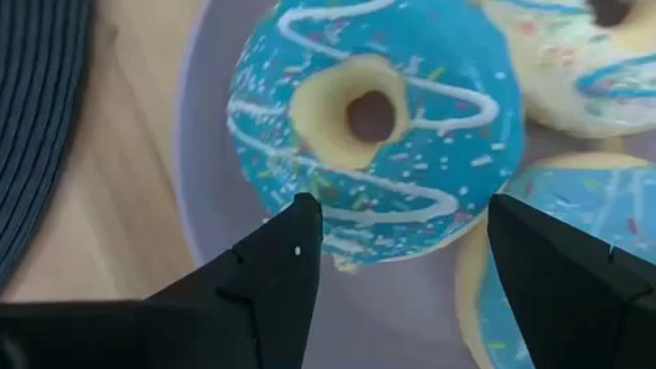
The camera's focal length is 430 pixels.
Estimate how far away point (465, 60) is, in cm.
9.8
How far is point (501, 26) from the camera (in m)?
0.117
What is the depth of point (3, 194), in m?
0.142
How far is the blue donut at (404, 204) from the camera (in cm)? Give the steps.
Actual size ~ 7.3 cm
Opposite edges: (261, 23), (489, 196)
Size in pixels = sqrt((489 - 261)**2 + (196 - 23)**2) = 286 px
Depth = focal length * actual size / size in pixels = 430 * 7.3 / 286 = 11.0 cm
